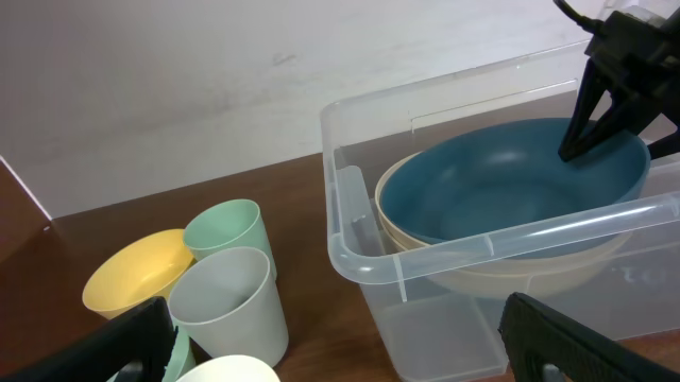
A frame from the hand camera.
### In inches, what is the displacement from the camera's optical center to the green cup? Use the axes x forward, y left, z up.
(14.3, 4.7, -1.5)

